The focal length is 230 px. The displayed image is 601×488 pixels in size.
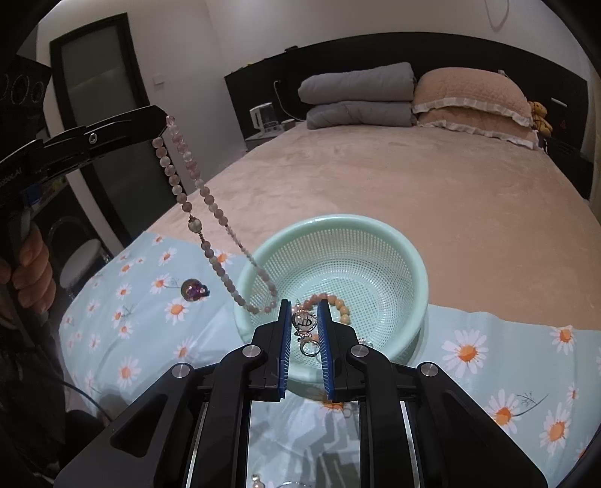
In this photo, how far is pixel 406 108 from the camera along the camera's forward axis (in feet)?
2.93

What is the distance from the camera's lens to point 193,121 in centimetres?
159.5

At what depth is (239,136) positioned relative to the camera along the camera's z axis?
203.4cm

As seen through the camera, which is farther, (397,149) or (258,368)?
(397,149)

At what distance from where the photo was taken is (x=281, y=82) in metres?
1.47

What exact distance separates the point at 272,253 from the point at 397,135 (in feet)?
2.74

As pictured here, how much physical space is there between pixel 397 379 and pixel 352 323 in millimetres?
212

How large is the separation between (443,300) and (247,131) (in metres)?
2.23

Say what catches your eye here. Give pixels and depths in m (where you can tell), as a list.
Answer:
- daisy-print cloth (507, 360)
- purple ladybug-shaped trinket (192, 290): 0.369 m
- mint green mesh basket (394, 240)
- tan bed (413, 180): 0.502 m
- orange bead bracelet (338, 304)
- ring (305, 323)

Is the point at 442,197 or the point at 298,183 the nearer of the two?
the point at 442,197

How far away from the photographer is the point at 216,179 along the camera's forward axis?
847 millimetres

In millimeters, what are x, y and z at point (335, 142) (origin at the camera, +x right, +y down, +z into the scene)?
(146, -442, 869)

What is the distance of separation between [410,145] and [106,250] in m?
1.90

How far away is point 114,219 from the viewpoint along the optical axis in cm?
126.6

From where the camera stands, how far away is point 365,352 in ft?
0.25

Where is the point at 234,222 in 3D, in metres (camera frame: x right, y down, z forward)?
(-0.155, -0.066, 0.536)

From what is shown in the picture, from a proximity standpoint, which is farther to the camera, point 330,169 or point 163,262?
point 330,169

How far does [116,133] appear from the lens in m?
0.07
